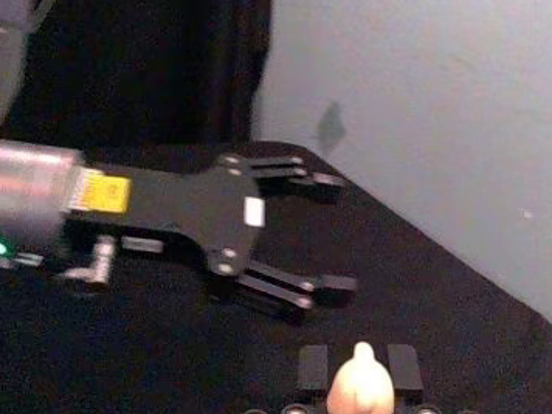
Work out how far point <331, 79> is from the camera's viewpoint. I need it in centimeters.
78.3 cm
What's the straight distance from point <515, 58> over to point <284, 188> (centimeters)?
27.4 cm
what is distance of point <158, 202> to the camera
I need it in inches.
12.7 in
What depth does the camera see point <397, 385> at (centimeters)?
14.5 cm
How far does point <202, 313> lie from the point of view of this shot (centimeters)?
47.0 cm
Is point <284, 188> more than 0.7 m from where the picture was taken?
No
